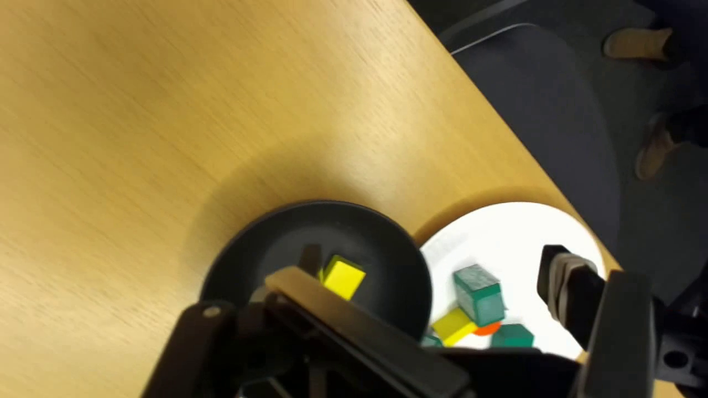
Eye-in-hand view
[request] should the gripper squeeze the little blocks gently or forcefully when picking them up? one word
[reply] gently
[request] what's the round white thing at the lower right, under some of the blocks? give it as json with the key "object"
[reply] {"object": "plate"}
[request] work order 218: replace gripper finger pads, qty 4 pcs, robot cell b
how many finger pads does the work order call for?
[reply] 4 pcs
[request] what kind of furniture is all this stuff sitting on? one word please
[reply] table
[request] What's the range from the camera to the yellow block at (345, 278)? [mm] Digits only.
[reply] 332
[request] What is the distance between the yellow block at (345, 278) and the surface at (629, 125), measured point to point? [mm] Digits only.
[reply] 1454
